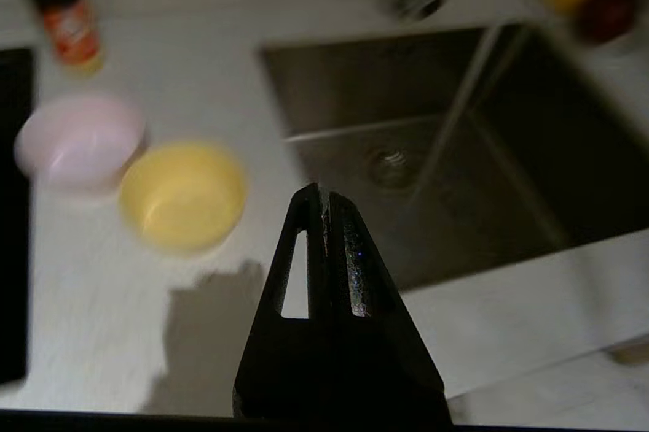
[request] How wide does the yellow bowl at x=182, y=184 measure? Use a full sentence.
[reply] Side to side, the width of the yellow bowl at x=182, y=184 is about 0.128 m.
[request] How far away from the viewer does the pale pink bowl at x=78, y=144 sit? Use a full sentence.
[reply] The pale pink bowl at x=78, y=144 appears at a camera distance of 0.467 m.
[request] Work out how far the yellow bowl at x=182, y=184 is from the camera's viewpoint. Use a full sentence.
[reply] Relative to the camera, the yellow bowl at x=182, y=184 sits at a depth of 0.445 m.
